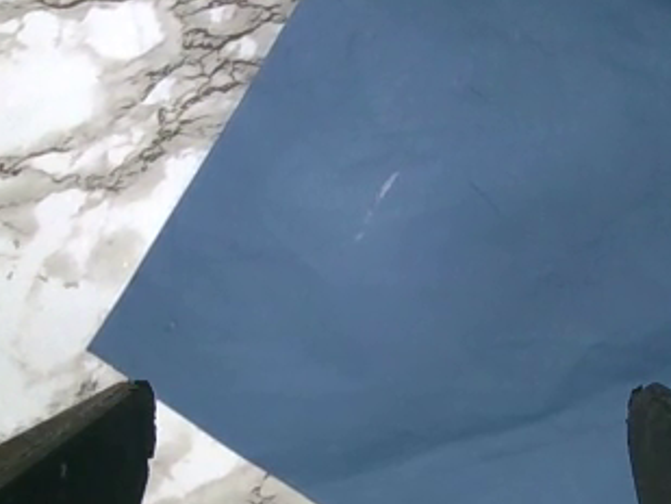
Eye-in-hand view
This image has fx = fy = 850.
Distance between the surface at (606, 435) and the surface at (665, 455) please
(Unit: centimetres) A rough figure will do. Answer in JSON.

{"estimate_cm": 23}

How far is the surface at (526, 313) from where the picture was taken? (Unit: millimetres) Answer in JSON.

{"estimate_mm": 340}

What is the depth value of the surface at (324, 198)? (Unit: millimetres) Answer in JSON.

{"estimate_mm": 348}

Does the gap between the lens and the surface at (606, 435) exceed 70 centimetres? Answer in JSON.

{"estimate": false}

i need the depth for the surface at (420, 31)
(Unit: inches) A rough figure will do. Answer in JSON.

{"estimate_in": 13}

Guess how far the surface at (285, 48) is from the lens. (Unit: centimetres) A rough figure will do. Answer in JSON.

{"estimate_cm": 35}

